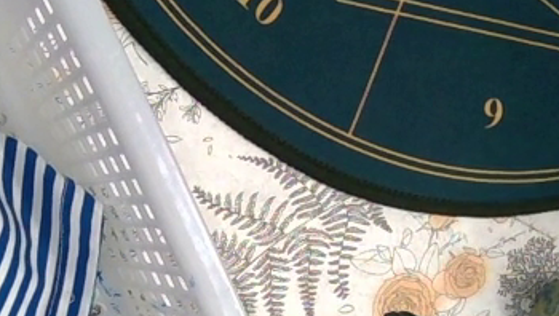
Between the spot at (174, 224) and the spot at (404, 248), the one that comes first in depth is the spot at (174, 224).
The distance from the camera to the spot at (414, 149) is 390 mm.
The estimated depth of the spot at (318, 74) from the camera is 371 mm.
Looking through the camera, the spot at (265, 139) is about 363 mm away.
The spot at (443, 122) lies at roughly 396 mm from the camera.
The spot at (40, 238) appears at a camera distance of 282 mm.
